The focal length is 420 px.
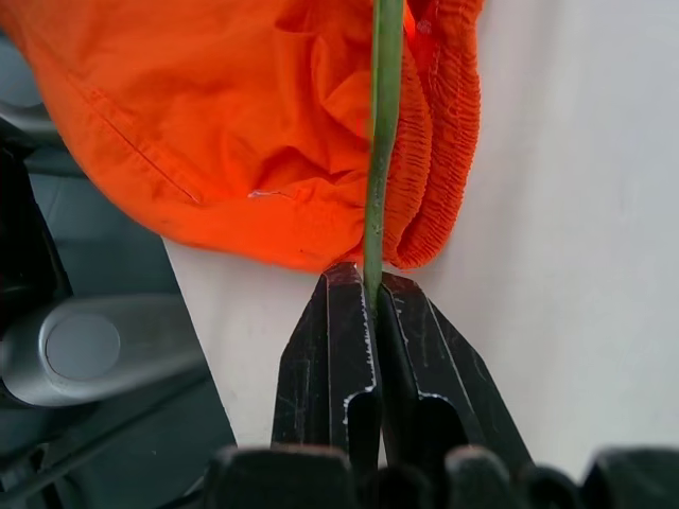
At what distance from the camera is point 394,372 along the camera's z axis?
65mm

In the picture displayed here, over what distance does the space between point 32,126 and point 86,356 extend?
234mm

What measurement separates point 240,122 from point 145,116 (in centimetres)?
4.9

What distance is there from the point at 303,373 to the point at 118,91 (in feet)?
0.671

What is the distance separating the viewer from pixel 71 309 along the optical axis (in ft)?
1.218

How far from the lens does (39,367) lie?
13.82 inches

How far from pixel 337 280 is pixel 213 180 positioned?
14.9 centimetres

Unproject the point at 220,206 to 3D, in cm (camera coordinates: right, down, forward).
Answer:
(-5.5, -2.3, 20.1)

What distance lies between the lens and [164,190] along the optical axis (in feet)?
0.674

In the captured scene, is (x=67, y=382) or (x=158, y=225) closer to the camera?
(x=158, y=225)

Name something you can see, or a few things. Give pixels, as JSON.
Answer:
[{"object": "wire hanger", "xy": [381, 159]}]

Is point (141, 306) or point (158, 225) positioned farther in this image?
point (141, 306)

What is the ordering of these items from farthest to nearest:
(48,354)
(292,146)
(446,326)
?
(48,354)
(292,146)
(446,326)

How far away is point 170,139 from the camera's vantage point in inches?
8.21

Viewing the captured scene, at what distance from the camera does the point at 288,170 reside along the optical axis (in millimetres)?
204

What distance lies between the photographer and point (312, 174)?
202 millimetres

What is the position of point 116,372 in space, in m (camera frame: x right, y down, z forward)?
(-0.198, 0.108, 0.377)

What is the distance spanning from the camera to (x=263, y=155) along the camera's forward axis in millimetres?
201
